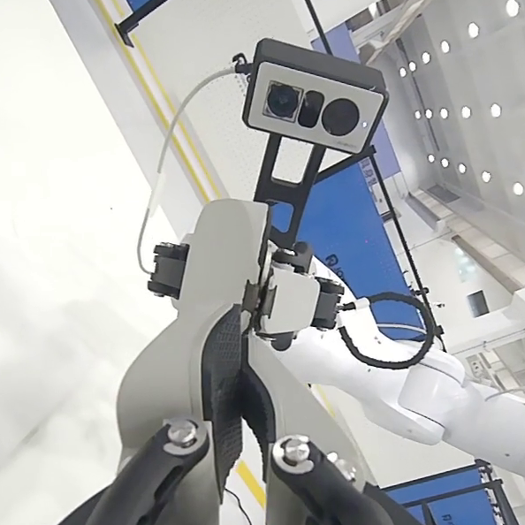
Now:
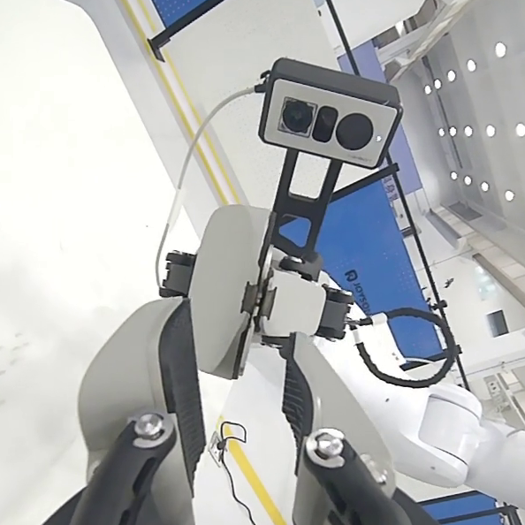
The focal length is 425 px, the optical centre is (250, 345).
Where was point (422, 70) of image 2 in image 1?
[397, 52]
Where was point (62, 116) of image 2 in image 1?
[13, 92]
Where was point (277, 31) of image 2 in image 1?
[248, 14]
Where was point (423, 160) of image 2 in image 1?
[401, 143]
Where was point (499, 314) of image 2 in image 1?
[480, 294]
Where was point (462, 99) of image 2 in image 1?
[437, 81]
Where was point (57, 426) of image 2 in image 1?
[15, 417]
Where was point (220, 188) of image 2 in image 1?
[196, 175]
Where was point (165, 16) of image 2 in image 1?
[132, 0]
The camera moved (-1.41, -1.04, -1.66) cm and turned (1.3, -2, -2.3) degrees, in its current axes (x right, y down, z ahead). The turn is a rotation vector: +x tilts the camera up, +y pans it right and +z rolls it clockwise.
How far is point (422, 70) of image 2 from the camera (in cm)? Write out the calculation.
In image 1: (397, 52)
Lens distortion: too large to triangulate
Estimated depth ≈ 608.6 cm
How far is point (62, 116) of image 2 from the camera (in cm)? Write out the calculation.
In image 1: (13, 92)
Lens distortion: too large to triangulate
Estimated depth ≈ 47.3 cm
